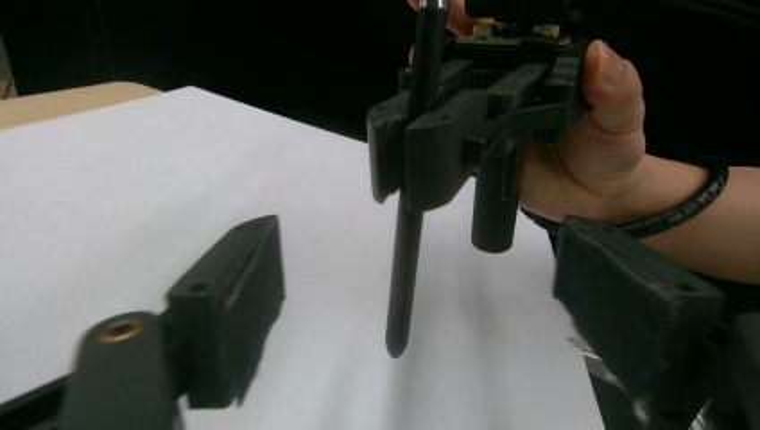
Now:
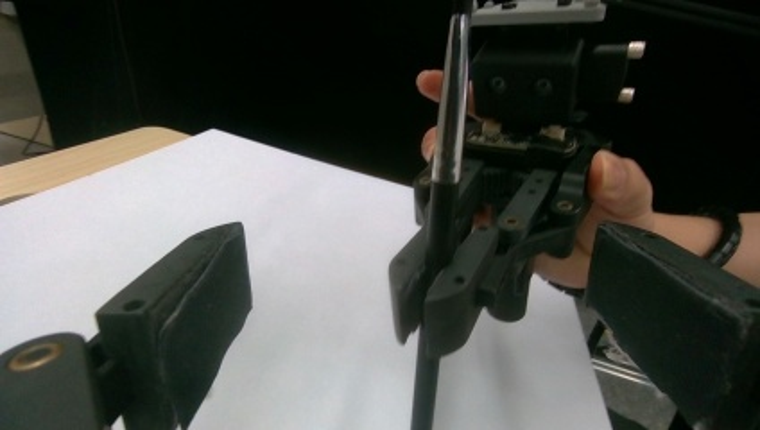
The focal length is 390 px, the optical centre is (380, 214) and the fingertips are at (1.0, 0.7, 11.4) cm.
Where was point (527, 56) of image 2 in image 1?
out of view
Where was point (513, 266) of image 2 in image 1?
[502, 137]
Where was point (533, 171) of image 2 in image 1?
[524, 65]
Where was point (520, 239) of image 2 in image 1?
[511, 108]
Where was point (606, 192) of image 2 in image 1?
[602, 83]
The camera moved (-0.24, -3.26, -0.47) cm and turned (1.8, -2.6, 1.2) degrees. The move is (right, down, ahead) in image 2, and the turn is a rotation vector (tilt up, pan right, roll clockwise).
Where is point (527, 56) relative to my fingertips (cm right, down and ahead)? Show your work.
In image 1: out of view, so can't triangulate
Depth ≈ 16.4 cm
Right of the camera = (x - centre x) * depth / focal length = (527 - 380) * 16.4 / 390 = 6.2 cm
Down from the camera = (y - centre y) * depth / focal length = (56 - 214) * 16.4 / 390 = -6.6 cm
From the fingertips = (right, down, depth) - fingertips = (6.2, -6.6, 16.4) - (1.0, 0.7, 11.4) = (5.2, -7.3, 5.0) cm
Between the fingers? no
